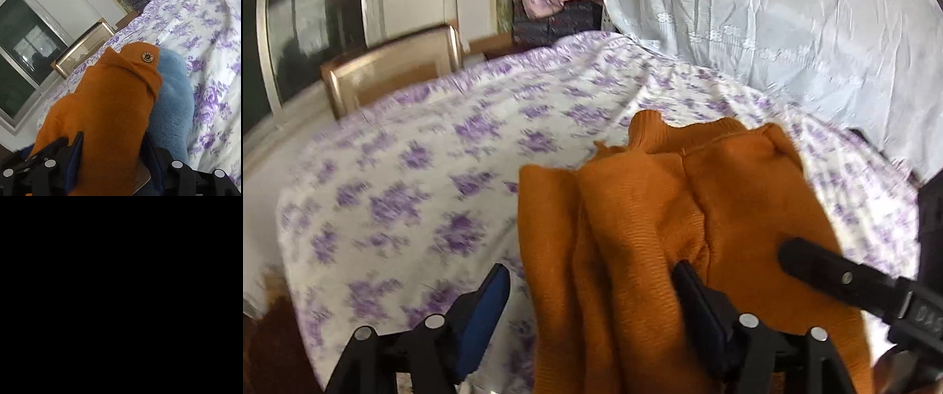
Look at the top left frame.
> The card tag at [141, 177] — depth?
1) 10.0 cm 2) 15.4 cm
1)
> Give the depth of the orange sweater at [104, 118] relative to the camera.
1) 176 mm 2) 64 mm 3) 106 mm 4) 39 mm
3)
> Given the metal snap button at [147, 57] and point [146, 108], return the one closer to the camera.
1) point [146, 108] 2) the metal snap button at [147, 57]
1)
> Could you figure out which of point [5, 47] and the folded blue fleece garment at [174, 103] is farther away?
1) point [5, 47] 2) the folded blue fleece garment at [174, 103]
1)
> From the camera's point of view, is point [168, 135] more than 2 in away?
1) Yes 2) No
1)
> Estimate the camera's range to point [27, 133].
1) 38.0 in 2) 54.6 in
2)
